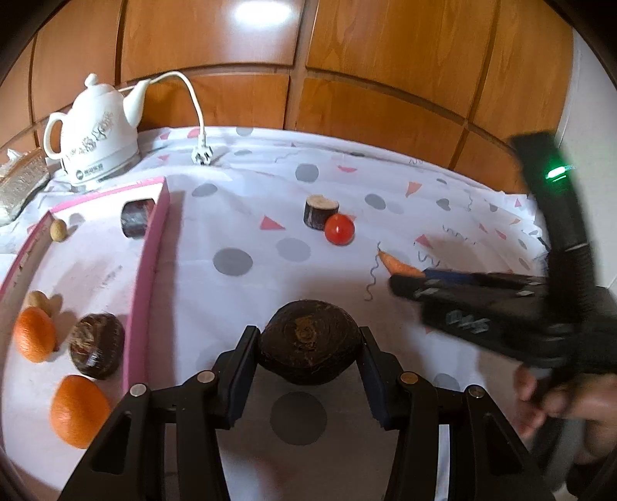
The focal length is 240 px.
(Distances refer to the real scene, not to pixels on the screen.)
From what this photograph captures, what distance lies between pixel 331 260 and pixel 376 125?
1.157 ft

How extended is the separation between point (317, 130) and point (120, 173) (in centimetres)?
36.3

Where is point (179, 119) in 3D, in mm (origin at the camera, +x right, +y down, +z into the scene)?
(-246, -291, 345)

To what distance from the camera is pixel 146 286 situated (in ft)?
0.426

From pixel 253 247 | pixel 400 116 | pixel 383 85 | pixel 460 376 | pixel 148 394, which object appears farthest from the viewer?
pixel 400 116

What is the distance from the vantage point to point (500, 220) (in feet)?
1.152

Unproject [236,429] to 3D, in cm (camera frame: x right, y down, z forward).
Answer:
(-3.6, 8.2, 9.6)

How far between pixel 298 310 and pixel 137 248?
0.515ft

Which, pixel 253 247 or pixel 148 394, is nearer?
pixel 148 394

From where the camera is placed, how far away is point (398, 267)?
0.199 meters

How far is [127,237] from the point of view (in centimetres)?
16.6

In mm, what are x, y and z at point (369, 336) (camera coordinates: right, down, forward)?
(30, 32, 107)

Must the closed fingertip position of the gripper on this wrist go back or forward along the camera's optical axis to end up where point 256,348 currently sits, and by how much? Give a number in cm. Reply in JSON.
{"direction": "back", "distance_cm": 2.5}

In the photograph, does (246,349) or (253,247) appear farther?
(253,247)

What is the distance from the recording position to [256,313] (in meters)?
0.150

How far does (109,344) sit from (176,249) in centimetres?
10.2

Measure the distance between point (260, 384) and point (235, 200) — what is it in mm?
186

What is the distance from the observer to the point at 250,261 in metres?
0.181

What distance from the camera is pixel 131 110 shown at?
0.232 m

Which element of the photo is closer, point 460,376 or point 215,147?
point 460,376

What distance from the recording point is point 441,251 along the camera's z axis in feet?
0.831

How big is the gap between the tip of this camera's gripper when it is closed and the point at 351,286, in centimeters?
6.9

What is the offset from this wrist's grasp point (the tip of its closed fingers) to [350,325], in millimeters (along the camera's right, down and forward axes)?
(22, -7, -20)

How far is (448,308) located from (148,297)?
174mm

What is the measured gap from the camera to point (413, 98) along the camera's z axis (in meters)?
0.344

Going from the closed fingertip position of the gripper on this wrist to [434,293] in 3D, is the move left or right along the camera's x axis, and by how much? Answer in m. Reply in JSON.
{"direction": "right", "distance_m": 0.064}

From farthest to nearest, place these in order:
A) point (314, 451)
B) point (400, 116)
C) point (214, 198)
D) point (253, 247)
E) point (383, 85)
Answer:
point (400, 116) > point (383, 85) > point (214, 198) > point (253, 247) > point (314, 451)
